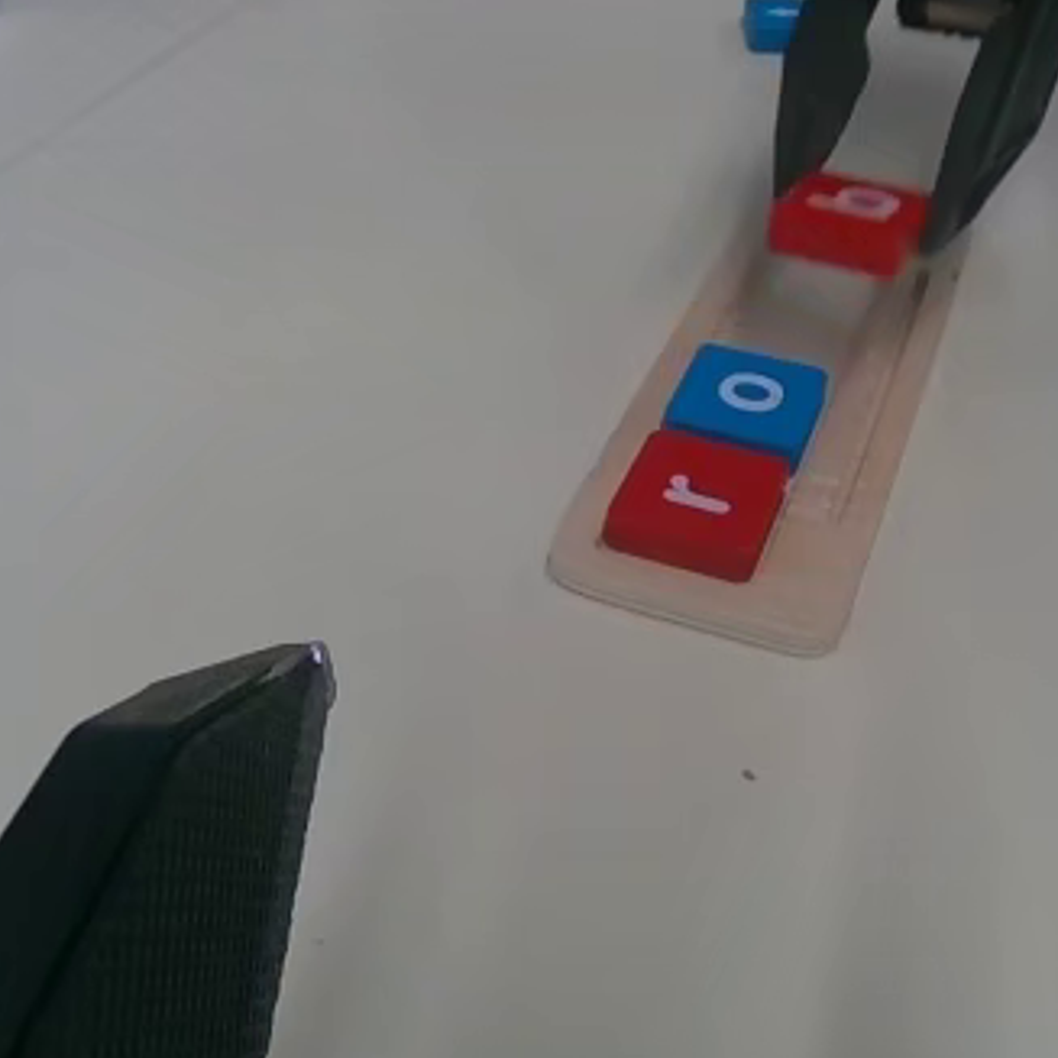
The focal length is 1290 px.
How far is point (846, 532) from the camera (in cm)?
25.9
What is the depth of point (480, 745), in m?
0.219
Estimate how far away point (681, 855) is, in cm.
20.7
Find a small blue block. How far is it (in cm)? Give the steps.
Position in the image: (749, 399)
Edge pixels: (685, 377), (817, 421)
Apparent size = √((817 - 685)² + (421 - 377)²) = 139 px
Actual size ≈ 3.1 cm
Depth = focal length · actual size / apparent size = 1290 · 3.1 / 139 = 28.8 cm
